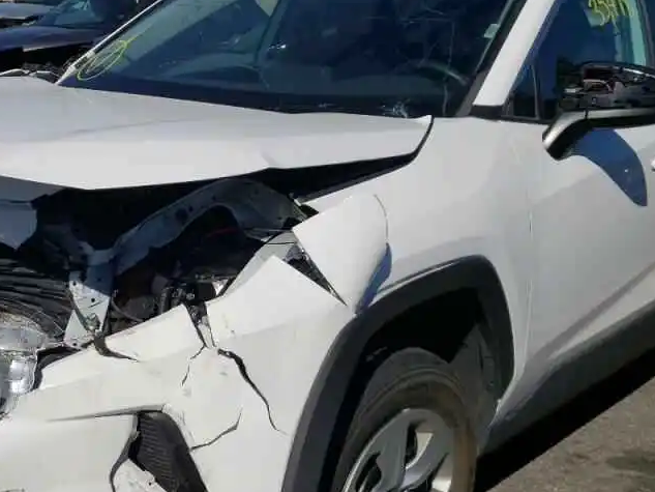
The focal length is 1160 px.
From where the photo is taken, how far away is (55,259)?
2.61 metres

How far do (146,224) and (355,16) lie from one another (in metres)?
1.48

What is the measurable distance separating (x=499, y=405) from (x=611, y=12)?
4.89 feet

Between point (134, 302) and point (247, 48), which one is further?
point (247, 48)

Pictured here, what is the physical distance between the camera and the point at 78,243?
2.57 metres

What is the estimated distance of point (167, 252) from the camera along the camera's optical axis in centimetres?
257

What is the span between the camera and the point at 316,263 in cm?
248

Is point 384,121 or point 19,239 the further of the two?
point 384,121

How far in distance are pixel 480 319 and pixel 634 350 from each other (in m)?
1.20

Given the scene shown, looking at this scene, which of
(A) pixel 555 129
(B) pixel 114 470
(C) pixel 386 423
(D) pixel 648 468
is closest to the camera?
(B) pixel 114 470

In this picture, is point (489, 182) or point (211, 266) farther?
point (489, 182)

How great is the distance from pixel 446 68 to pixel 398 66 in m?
0.15

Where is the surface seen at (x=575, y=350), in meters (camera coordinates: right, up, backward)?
(0.78, -0.33, -3.69)

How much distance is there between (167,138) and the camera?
2.56 metres

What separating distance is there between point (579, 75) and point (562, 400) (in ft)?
3.42

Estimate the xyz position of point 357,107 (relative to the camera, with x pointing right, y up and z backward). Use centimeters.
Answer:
(8, 40, -334)

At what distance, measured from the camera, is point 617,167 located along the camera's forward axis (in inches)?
146

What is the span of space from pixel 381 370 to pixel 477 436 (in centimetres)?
58

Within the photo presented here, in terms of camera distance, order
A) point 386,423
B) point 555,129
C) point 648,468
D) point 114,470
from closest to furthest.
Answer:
point 114,470
point 386,423
point 555,129
point 648,468

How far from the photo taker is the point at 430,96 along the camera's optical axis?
3.32 m

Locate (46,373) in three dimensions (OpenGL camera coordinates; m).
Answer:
(-0.57, -0.26, -2.30)

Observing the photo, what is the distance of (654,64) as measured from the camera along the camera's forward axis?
4.24 meters

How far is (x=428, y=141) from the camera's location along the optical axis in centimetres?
298
